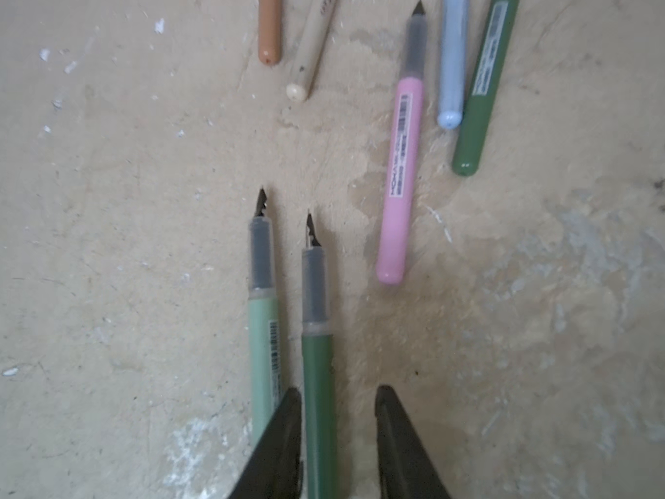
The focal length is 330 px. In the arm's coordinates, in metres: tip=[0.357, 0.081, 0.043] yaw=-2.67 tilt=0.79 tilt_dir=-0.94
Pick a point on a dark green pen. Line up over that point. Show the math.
Dark green pen: pixel (318, 386)
Where the gripper would land: (344, 390)
Error right in the image ~ -0.009 m
Error up in the image ~ 0.002 m
Image right, in the arm's axes = (cos(yaw), sin(yaw)) = (cos(-2.67), sin(-2.67)) = (-0.891, -0.454)
Image up, in the arm's axes = (-sin(yaw), cos(yaw)) = (0.454, -0.891)
Move = error right * image right + error up * image up = -0.009 * (-0.891, -0.454) + 0.002 * (0.454, -0.891) = (0.009, 0.002) m
New position = tip + move = (0.357, 0.081) + (0.009, 0.002) = (0.366, 0.083) m
Distance to move = sqrt(0.009**2 + 0.002**2) = 0.009 m
Already lined up (within 0.02 m)? 0.009 < 0.02, so yes
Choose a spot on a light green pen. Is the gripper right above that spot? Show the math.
Light green pen: pixel (264, 350)
Where the gripper would land: (344, 390)
Error right in the image ~ -0.029 m
Error up in the image ~ 0.014 m
Image right, in the arm's axes = (cos(yaw), sin(yaw)) = (cos(-2.67), sin(-2.67)) = (-0.891, -0.454)
Image up, in the arm's axes = (-sin(yaw), cos(yaw)) = (0.454, -0.891)
Move = error right * image right + error up * image up = -0.029 * (-0.891, -0.454) + 0.014 * (0.454, -0.891) = (0.032, 0.001) m
New position = tip + move = (0.357, 0.081) + (0.032, 0.001) = (0.389, 0.082) m
Distance to move = sqrt(0.032**2 + 0.001**2) = 0.032 m
Lined up (within 0.02 m)? 0.032 >= 0.02, so no
